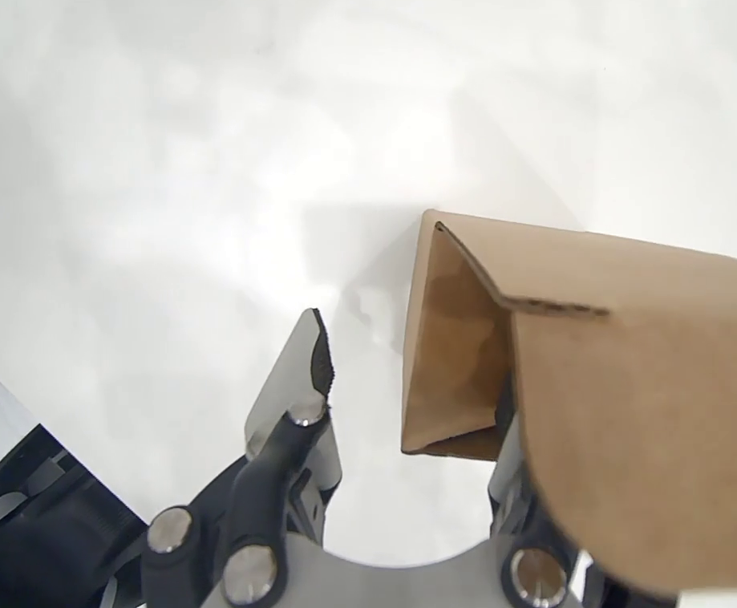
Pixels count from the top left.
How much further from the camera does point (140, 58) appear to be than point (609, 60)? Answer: 1 inch
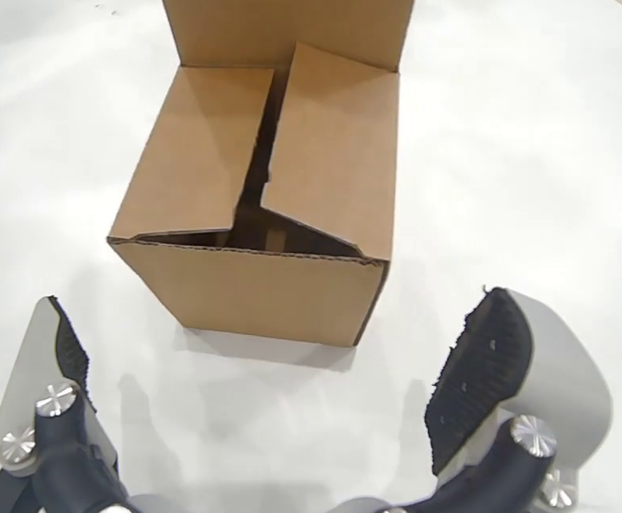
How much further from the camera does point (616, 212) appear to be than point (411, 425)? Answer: 2 inches
